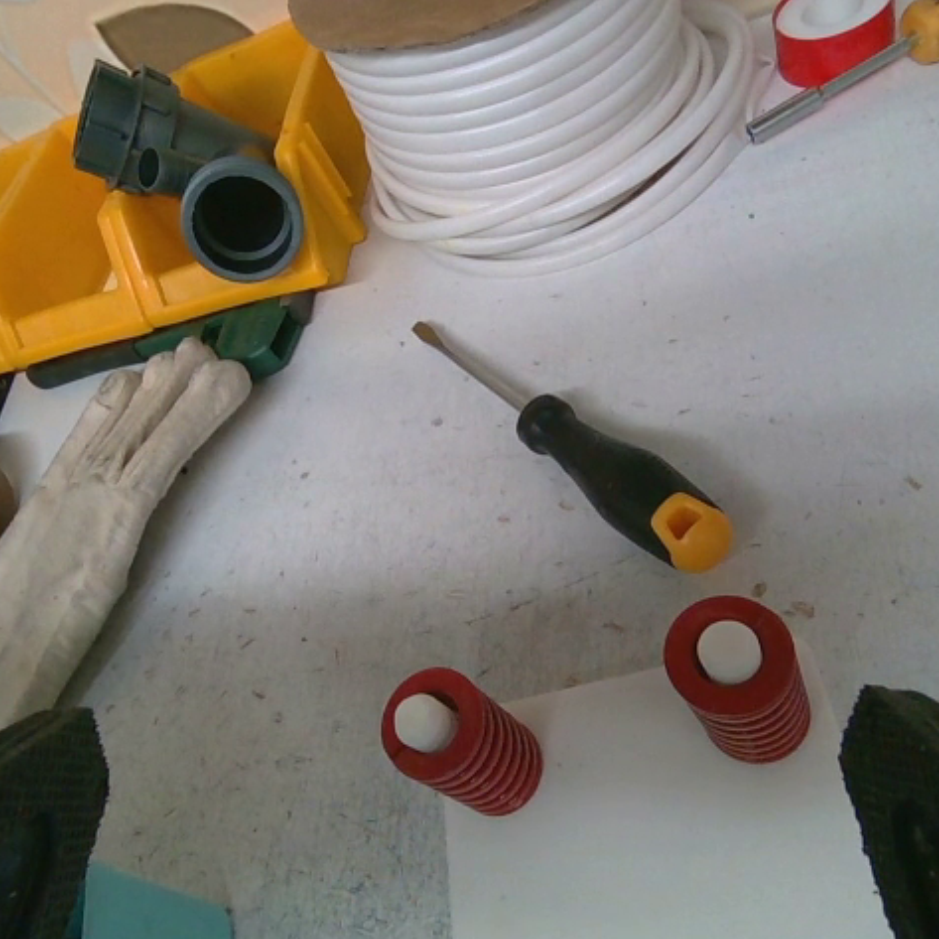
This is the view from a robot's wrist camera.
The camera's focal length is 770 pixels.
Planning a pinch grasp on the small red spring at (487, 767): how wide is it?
2.6 cm
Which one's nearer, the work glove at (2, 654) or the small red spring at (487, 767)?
the small red spring
